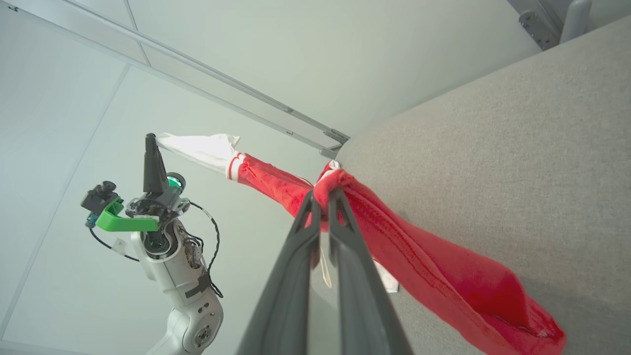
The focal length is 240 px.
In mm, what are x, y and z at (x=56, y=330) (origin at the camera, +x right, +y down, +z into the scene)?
(-997, 588, 869)

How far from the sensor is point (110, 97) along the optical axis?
3.463ft

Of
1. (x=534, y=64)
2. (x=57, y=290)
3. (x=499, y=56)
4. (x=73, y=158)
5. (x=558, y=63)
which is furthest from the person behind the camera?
(x=73, y=158)

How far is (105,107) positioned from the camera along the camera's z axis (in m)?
1.05

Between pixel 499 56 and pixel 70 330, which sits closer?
pixel 499 56

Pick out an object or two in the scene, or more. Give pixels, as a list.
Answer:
- garment (419, 266)

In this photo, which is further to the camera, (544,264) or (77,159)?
(77,159)

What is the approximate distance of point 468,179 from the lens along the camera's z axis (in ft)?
1.18

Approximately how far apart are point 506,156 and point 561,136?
61 millimetres

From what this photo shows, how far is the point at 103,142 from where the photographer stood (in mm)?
1058

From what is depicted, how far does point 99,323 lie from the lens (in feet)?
3.07

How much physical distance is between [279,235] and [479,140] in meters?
1.06

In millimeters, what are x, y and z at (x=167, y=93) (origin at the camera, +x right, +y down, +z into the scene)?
(-668, -380, 1085)

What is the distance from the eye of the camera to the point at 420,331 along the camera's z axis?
0.34 meters

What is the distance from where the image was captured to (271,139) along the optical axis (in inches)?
47.01

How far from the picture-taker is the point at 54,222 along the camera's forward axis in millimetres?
905

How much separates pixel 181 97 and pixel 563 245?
1307 mm

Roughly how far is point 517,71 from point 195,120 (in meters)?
1.17
